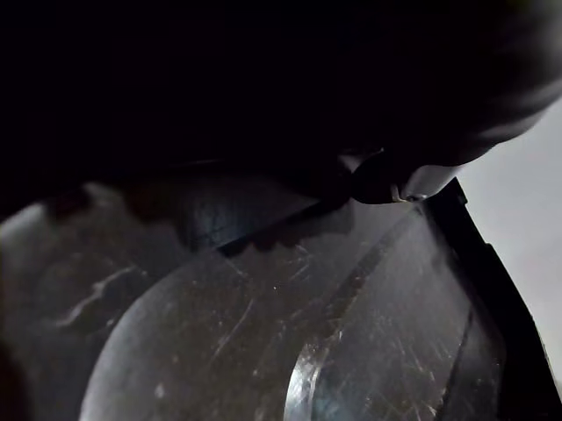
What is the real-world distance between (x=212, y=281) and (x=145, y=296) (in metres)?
0.019

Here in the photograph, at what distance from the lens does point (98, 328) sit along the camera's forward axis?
6.6 cm

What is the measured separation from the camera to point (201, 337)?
77 millimetres

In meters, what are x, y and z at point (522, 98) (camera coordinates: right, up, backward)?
(0.060, 0.031, -0.068)

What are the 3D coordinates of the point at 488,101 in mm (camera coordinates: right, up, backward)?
(54, 32, -71)

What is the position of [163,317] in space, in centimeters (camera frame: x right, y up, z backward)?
(-3.4, -2.6, -7.2)

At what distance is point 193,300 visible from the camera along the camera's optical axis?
3.07 inches

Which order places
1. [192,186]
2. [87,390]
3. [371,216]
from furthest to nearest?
[371,216], [192,186], [87,390]

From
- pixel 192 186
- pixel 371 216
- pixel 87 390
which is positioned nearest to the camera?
pixel 87 390

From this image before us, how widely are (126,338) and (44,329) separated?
0.017m

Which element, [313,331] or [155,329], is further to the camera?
[313,331]

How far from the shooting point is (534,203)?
0.592m

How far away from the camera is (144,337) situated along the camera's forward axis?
6.9cm

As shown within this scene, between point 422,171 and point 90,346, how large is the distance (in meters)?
0.114

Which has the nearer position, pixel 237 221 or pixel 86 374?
pixel 86 374

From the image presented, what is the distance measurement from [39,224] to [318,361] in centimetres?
9.2

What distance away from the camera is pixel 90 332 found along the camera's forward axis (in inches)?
2.58

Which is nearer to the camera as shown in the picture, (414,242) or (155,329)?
(155,329)

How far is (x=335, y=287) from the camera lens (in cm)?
10.9

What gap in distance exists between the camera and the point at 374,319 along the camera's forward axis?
4.93 inches

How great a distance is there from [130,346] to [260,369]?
39mm

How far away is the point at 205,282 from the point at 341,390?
6.5 centimetres

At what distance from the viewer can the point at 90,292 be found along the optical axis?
0.067 meters
